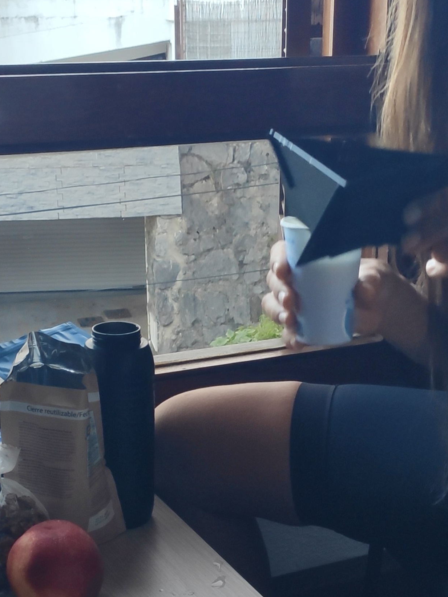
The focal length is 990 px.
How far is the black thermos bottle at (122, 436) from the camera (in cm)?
108.6
